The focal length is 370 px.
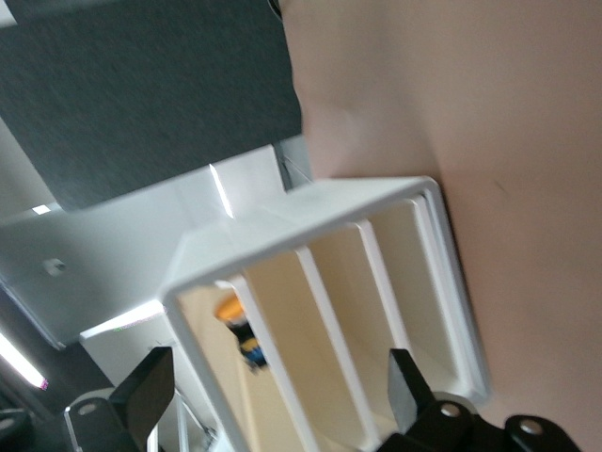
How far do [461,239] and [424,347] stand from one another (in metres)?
0.208

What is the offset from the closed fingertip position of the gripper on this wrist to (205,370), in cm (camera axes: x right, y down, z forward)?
(-8.2, 7.0, 17.7)

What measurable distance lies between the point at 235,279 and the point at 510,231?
0.241 metres

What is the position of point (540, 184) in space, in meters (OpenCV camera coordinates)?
(0.171, -0.033, 0.262)

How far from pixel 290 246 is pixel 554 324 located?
232 mm

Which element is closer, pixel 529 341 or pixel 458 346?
pixel 529 341

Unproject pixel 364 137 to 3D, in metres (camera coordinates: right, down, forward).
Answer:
(0.084, -0.127, 0.504)

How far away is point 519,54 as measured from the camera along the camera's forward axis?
9.47 inches

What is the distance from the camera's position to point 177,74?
2.518m

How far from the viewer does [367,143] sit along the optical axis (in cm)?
50.3

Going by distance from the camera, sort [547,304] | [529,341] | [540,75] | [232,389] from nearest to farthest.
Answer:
[540,75]
[547,304]
[529,341]
[232,389]

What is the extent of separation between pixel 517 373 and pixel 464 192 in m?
0.195

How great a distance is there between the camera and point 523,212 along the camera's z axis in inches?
11.28

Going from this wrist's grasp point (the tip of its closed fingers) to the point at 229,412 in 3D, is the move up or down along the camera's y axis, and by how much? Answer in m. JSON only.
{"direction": "down", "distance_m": 0.116}

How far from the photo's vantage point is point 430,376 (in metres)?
0.488

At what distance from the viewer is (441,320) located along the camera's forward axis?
438mm

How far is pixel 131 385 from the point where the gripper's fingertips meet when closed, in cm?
6.7

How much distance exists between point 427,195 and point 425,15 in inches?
6.40

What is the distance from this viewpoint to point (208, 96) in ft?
8.717

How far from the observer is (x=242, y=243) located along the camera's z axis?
377 millimetres

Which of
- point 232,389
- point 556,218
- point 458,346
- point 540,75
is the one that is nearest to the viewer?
point 540,75

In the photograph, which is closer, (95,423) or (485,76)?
(95,423)

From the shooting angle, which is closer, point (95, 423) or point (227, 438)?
point (95, 423)

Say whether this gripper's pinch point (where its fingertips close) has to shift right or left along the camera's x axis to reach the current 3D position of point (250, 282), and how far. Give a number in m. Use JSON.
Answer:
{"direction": "left", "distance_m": 0.038}

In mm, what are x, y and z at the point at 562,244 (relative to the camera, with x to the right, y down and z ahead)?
(188, 10, 263)

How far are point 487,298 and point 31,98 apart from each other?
281.6cm

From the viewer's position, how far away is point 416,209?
381mm
